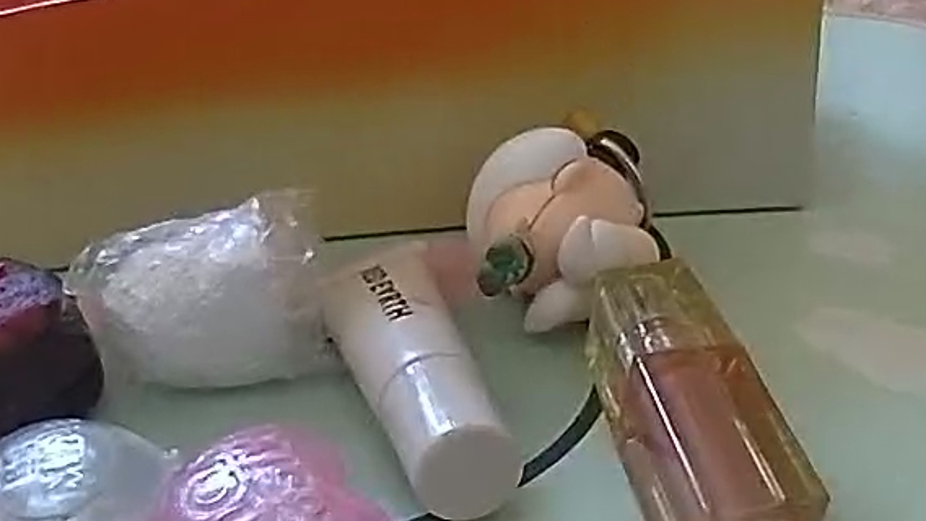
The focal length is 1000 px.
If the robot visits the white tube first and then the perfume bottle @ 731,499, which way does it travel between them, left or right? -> Right
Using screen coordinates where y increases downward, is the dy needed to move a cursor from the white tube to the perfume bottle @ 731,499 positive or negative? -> Positive
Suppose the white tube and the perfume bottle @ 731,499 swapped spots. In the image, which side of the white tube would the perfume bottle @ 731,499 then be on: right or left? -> Left
